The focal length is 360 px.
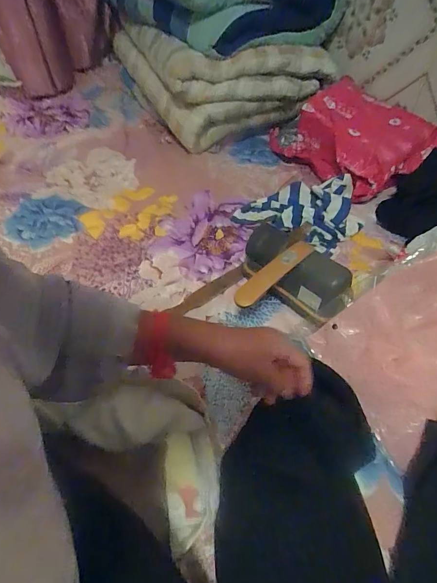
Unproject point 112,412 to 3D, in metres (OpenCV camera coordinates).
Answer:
(-0.125, 0.143, 0.427)

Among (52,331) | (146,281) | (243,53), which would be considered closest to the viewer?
(52,331)

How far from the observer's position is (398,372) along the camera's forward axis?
451 mm

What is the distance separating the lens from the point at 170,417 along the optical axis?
44.5 centimetres

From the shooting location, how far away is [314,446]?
44.9 cm

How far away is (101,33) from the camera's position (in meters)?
1.299

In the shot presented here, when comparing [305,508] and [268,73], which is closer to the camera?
[305,508]

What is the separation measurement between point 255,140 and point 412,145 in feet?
1.351

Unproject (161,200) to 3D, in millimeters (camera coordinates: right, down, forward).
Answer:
(-129, -207, 817)

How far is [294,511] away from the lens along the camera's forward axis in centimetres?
43.3

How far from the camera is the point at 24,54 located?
3.936ft

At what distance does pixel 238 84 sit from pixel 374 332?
0.680 metres

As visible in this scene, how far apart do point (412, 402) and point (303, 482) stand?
6.54 inches

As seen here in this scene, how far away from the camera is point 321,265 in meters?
0.544

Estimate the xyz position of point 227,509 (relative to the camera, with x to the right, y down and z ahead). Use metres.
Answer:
(0.012, 0.263, 0.435)

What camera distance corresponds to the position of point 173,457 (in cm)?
42.7

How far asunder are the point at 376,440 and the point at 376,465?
29 mm

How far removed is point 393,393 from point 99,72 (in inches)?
55.07

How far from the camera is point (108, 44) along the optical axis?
128.5 cm

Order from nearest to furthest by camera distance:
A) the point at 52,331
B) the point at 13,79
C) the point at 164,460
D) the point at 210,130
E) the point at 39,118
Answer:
1. the point at 52,331
2. the point at 164,460
3. the point at 210,130
4. the point at 39,118
5. the point at 13,79

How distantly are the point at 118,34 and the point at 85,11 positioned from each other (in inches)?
8.24

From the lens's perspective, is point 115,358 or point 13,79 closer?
point 115,358

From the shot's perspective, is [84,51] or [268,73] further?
[84,51]
